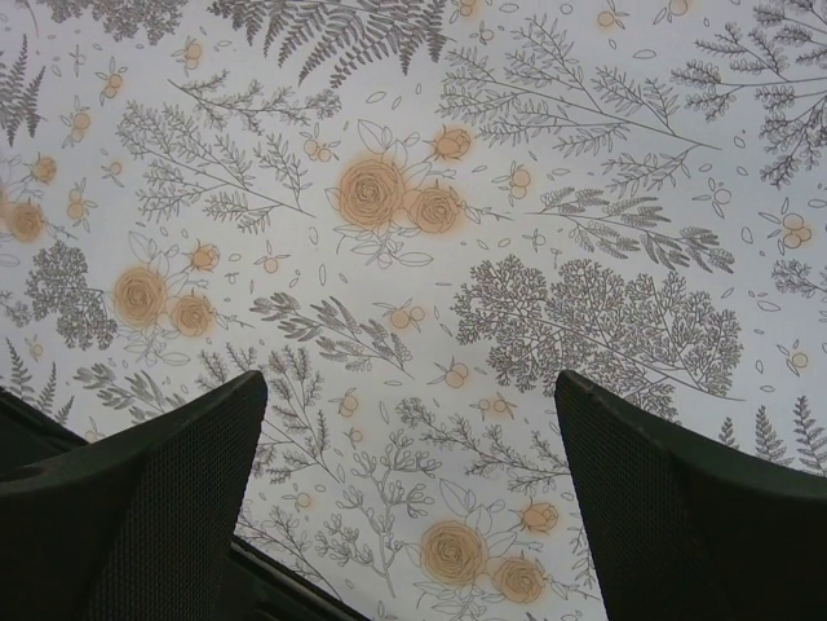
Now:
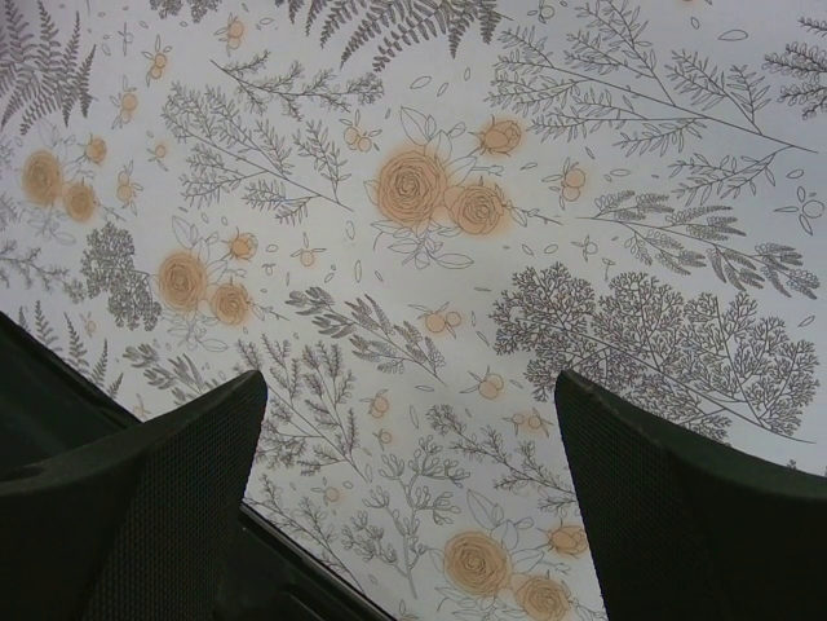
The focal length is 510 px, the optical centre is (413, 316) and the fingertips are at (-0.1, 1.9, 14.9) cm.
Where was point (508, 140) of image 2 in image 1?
[459, 146]
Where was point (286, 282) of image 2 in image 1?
[250, 290]
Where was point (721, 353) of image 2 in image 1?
[660, 327]
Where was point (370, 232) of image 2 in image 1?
[333, 236]
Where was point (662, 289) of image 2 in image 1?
[604, 273]
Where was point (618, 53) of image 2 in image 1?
[551, 69]
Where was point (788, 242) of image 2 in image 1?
[706, 225]
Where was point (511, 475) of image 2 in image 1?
[480, 460]
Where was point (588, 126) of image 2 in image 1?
[530, 132]
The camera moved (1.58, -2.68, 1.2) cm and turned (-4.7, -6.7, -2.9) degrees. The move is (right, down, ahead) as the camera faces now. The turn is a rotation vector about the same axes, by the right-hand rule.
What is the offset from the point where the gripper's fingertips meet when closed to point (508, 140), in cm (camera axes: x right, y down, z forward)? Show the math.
Same point in image 1: (459, 146)
Lens distortion: small
With the camera's turn undone = (459, 146) rotated by (4.7, 6.7, 2.9) degrees = (533, 99)
Parallax in y = 99 - 140 = -41 px
Pixels from centre = 99 - 316 = -217 px
Depth = (focal length × move down - pixels from centre × move ahead) / parallax = (510 × (-2.68) - (-217) × 1.2) / (-41) = (-1366.8 - (-260.4)) / (-41) = -1106.4 / (-41) = 27.0 cm
Right of the camera = (x - centre x) × depth / focal length = (508 - 413) × 27.0 / 510 = 5.0 cm
Down from the camera = (y - centre y) × depth / focal length = (140 - 316) × 27.0 / 510 = -9.3 cm
Offset = (right, down, depth) - fingertips = (5.0, -9.3, 27.0) - (-0.1, 1.9, 14.9) = (5.1, -11.2, 12.1) cm
Would the fingertips close on that exact spot? no
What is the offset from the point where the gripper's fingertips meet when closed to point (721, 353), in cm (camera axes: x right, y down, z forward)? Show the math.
Same point in image 1: (660, 327)
Lens distortion: small
With the camera's turn undone = (660, 327) rotated by (4.7, 6.7, 2.9) degrees = (739, 299)
Parallax in y = 299 - 353 = -54 px
Pixels from centre = 299 - 316 = -17 px
Depth = (focal length × move down - pixels from centre × move ahead) / parallax = (510 × (-2.68) - (-17) × 1.2) / (-54) = (-1366.8 - (-20.4)) / (-54) = -1346.4 / (-54) = 24.9 cm
Right of the camera ≈ 15.2 cm
Down from the camera ≈ 1.9 cm
Offset = (right, down, depth) - fingertips = (15.2, 1.9, 24.9) - (-0.1, 1.9, 14.9) = (15.3, 0.0, 10.0) cm
Would the fingertips close on that exact spot? no
